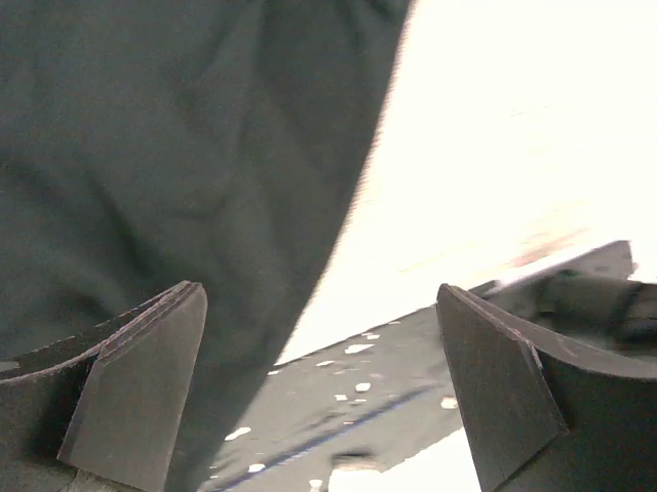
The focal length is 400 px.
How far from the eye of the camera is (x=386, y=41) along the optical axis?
26.3 centimetres

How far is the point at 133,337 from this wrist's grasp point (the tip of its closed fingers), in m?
0.069

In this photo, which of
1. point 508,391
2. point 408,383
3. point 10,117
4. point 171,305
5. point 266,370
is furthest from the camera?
point 408,383

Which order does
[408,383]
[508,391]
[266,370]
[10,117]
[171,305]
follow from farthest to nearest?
1. [408,383]
2. [266,370]
3. [10,117]
4. [171,305]
5. [508,391]

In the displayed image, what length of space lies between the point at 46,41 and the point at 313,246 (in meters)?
0.174

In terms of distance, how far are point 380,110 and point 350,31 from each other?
2.04 inches

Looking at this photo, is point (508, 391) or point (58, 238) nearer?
point (508, 391)

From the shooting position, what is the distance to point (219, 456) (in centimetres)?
23.9

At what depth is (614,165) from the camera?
0.351 m

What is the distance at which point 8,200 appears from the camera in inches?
7.58

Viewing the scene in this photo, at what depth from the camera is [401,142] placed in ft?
0.893

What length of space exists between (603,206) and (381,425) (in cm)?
26.8

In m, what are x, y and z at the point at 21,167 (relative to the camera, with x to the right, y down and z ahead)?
(-0.150, -0.039, 0.194)

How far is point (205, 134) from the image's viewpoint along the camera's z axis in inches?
8.90

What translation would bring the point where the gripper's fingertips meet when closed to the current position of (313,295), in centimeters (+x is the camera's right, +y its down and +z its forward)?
(-0.7, 1.2, 10.7)

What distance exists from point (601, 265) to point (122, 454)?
0.384 meters

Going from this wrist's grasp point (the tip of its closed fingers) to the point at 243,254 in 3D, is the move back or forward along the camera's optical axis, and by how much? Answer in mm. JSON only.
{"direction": "forward", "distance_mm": 87}

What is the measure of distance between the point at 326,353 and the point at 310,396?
2.9cm

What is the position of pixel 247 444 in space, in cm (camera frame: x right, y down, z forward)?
(-5.0, 12.0, 24.5)

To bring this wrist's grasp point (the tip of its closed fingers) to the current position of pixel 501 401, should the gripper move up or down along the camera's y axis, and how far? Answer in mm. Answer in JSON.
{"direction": "down", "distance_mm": 19}

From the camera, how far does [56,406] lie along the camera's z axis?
68mm

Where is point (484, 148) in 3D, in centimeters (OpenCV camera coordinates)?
(11.4, -7.4, 29.7)

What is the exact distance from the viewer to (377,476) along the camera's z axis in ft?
0.914

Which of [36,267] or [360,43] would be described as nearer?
[36,267]

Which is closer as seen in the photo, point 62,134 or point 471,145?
point 62,134

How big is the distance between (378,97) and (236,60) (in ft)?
0.302

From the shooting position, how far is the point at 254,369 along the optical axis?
0.792ft
